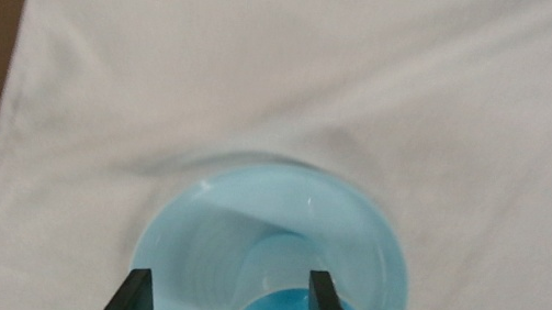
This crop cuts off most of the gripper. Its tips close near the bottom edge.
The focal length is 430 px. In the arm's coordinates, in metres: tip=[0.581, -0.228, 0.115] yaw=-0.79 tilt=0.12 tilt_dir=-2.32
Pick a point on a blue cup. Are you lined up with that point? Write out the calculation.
Blue cup: pixel (232, 250)
Going straight down, the gripper lands at: (238, 208)
Offset right in the image ≈ -0.006 m
Offset up in the image ≈ -0.028 m
Image right, in the arm's axes = (cos(yaw), sin(yaw)) = (cos(-0.79), sin(-0.79)) = (0.704, -0.710)
Image up, in the arm's axes = (-sin(yaw), cos(yaw)) = (0.710, 0.704)
Move = offset right × image right + offset up × image up = -0.006 × (0.704, -0.710) + (-0.028) × (0.710, 0.704) = (-0.024, -0.015) m
Target = tip + move = (0.581, -0.228) + (-0.024, -0.015) = (0.557, -0.243) m
Distance to move = √((-0.024)² + (-0.015)²) = 0.028 m
Lined up (within 0.02 m)? 0.028 ≥ 0.02, so no
